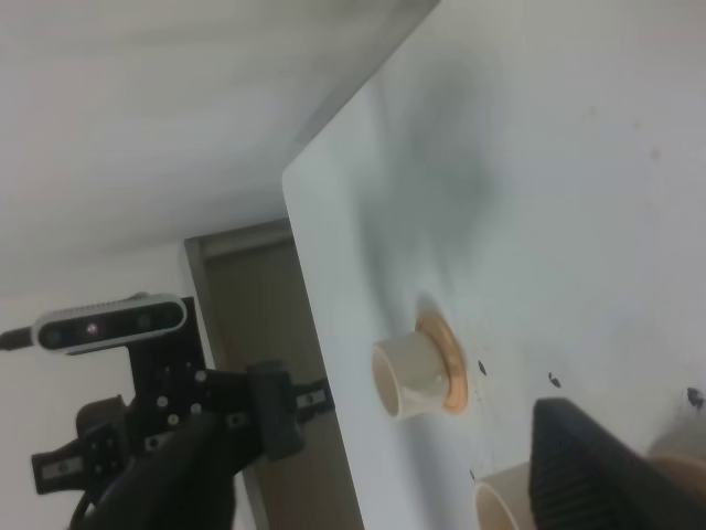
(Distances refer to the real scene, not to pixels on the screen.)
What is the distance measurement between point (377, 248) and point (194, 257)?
0.856 meters

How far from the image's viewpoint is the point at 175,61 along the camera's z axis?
0.446 m

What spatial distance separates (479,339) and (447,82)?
15.3 centimetres

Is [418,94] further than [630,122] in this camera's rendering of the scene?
Yes

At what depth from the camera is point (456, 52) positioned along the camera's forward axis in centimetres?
36.0

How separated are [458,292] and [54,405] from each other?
98.2cm

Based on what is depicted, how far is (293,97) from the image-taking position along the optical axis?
0.575m

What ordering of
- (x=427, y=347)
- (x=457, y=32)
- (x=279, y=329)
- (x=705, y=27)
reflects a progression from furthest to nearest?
(x=279, y=329) → (x=427, y=347) → (x=457, y=32) → (x=705, y=27)

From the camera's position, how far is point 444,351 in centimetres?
44.7

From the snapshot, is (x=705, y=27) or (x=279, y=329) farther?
(x=279, y=329)

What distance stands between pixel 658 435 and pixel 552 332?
7.3 cm

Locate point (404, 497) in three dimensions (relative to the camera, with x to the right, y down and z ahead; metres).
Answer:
(0.051, 0.223, 0.653)

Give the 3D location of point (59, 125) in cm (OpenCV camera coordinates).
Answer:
(-22.2, -10.8, 50.9)

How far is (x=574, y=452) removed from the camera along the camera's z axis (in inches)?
3.87

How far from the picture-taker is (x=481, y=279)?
386 millimetres

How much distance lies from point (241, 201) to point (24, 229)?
0.287 m

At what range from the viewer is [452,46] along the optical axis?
361 millimetres

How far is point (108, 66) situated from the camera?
42.9 cm

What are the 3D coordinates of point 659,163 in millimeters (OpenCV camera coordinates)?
(108, -37, 236)

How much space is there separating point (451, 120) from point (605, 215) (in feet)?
0.442

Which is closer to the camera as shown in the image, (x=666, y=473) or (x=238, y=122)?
(x=666, y=473)

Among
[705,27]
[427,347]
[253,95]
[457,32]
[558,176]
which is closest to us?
[705,27]

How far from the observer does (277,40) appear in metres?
0.450
